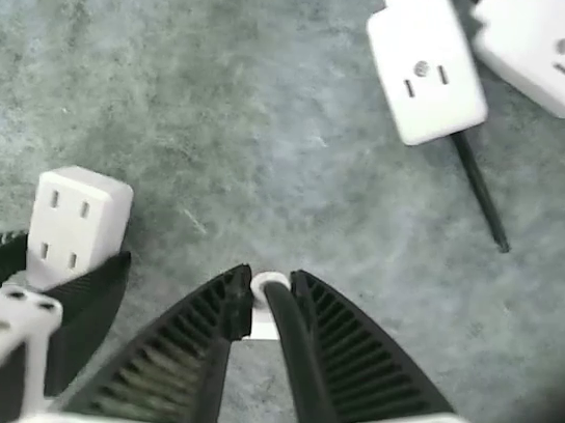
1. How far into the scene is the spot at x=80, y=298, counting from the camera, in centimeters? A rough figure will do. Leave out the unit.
16
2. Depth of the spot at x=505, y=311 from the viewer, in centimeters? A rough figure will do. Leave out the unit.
20
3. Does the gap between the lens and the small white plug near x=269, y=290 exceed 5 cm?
Yes
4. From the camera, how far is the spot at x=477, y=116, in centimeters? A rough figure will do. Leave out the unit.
16
